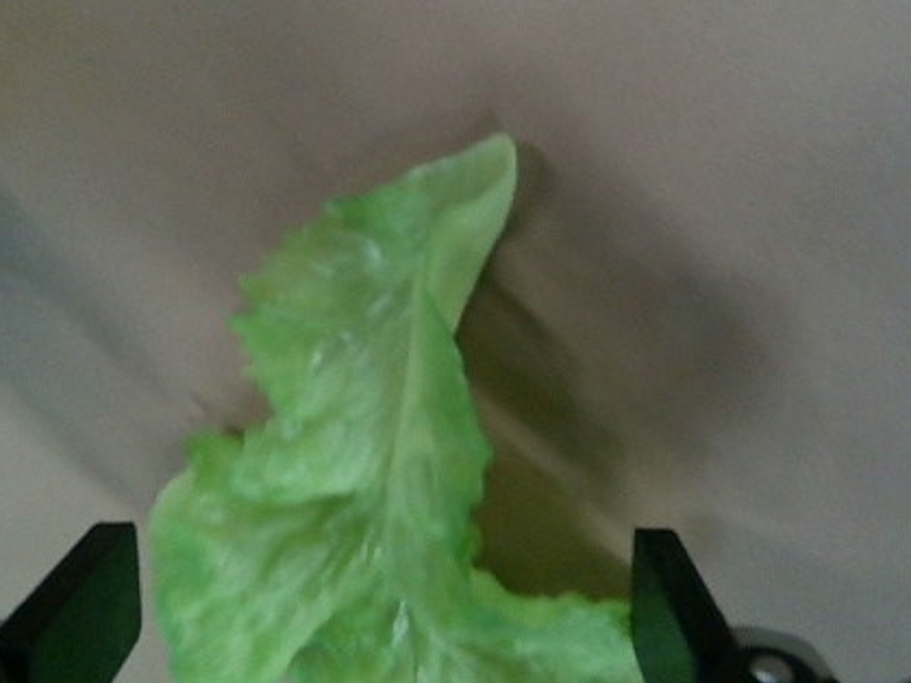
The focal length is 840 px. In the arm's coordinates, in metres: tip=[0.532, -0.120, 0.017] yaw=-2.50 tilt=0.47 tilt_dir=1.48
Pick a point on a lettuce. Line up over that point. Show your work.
Lettuce: pixel (381, 436)
Going straight down, the gripper lands at: (393, 547)
Gap right in the image ≈ -0.003 m
Gap up in the image ≈ 0.023 m
Image right, in the arm's axes = (cos(yaw), sin(yaw)) = (cos(-2.50), sin(-2.50)) = (-0.801, -0.598)
Image up, in the arm's axes = (-sin(yaw), cos(yaw)) = (0.598, -0.801)
Move = gap right × image right + gap up × image up = -0.003 × (-0.801, -0.598) + 0.023 × (0.598, -0.801) = (0.016, -0.017) m
Goal = tip + move = (0.532, -0.120) + (0.016, -0.017) = (0.548, -0.137) m
Distance to move = √(0.016² + (-0.017)²) = 0.023 m
Lined up to begin with (within 0.02 m)? 0.023 ≥ 0.02, so no
